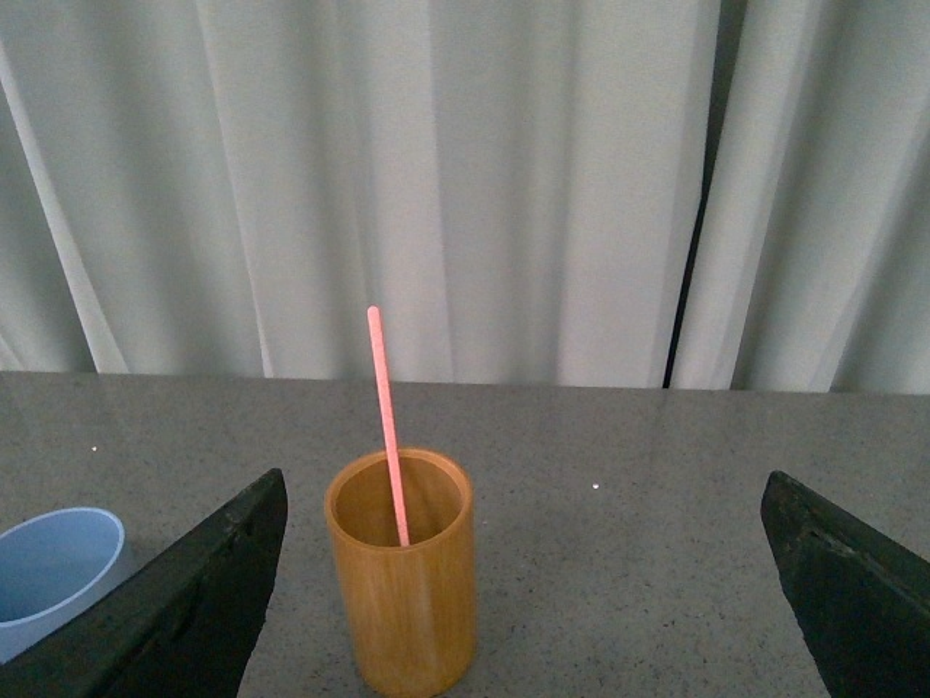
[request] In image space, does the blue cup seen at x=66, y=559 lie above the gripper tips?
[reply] no
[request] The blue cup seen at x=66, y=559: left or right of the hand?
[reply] left
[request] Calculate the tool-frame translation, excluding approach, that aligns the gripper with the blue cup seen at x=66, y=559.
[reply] left: 10.1 inches and down: 8.5 inches
